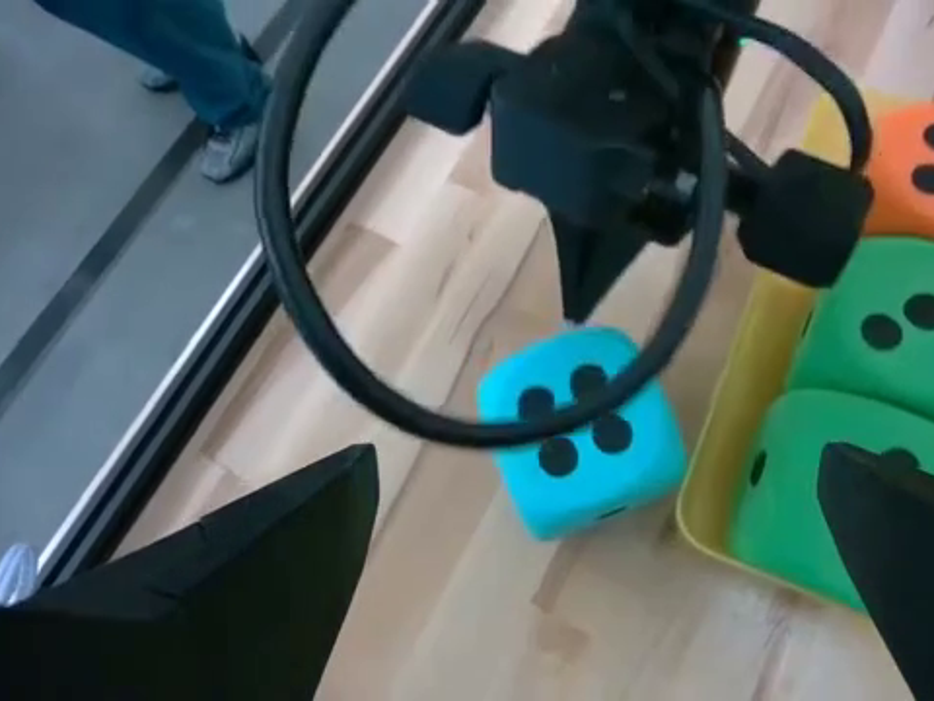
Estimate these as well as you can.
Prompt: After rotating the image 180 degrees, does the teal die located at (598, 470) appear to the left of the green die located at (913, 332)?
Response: No

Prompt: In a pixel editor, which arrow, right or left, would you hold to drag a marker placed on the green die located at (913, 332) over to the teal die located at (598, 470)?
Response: Left

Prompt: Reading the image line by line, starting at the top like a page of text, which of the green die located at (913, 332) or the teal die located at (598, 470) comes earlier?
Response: The green die

